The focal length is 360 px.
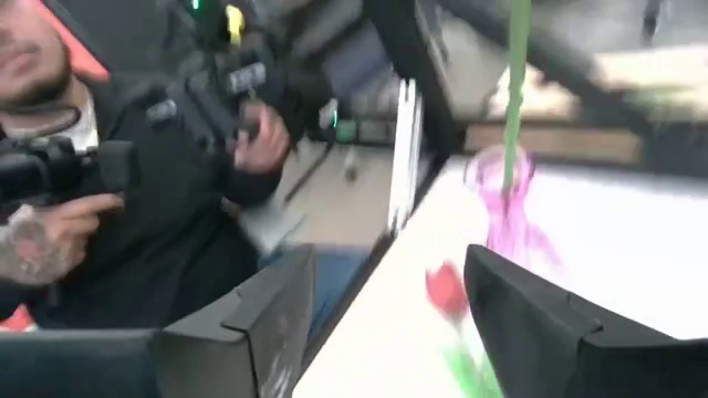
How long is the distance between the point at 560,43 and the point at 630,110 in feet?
0.259

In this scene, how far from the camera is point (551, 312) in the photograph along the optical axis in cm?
6.5

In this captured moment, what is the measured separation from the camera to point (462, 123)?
412 millimetres

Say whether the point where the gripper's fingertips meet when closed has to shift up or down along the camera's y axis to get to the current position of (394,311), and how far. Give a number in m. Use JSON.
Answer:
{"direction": "down", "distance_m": 0.082}

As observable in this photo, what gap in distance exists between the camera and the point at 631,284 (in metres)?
0.244

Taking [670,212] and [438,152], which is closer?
[670,212]

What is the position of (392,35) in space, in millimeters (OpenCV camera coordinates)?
(32, -155, 331)

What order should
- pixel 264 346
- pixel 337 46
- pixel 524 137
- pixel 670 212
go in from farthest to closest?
1. pixel 337 46
2. pixel 524 137
3. pixel 670 212
4. pixel 264 346

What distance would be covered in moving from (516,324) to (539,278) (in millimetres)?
12

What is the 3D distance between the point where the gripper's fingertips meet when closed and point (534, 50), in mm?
240

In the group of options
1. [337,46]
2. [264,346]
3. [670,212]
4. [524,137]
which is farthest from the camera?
[337,46]

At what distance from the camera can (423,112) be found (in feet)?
1.275

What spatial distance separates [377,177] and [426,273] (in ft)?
0.575

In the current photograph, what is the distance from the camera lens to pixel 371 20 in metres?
0.328

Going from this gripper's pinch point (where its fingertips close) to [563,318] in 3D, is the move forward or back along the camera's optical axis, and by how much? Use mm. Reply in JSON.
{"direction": "back", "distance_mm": 47}

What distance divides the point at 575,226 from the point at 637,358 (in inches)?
11.18

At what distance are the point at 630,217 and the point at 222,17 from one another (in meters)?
0.488

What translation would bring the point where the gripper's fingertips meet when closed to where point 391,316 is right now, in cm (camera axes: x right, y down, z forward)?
(1.9, 8.6, 21.4)

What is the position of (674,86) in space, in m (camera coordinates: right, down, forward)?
(0.286, -0.104, 0.319)

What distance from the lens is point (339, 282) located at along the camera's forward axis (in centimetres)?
38.6

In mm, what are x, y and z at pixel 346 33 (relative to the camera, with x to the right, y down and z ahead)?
(-17, -247, 522)

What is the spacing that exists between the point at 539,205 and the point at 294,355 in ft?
0.996

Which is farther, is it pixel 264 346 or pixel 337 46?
pixel 337 46

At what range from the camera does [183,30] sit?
45.0cm

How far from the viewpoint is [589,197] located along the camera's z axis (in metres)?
0.304

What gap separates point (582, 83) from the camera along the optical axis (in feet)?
0.882
